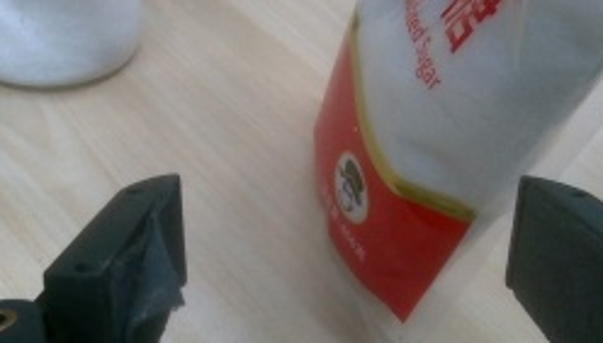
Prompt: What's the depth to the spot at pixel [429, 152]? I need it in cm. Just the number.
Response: 13.0

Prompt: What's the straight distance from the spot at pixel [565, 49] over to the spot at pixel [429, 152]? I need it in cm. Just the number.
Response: 4.1

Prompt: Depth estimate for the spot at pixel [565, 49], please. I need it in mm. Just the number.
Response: 97

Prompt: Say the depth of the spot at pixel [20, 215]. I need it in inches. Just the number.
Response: 6.8

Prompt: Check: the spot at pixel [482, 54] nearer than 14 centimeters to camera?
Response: Yes

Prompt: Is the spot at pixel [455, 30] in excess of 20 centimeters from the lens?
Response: No

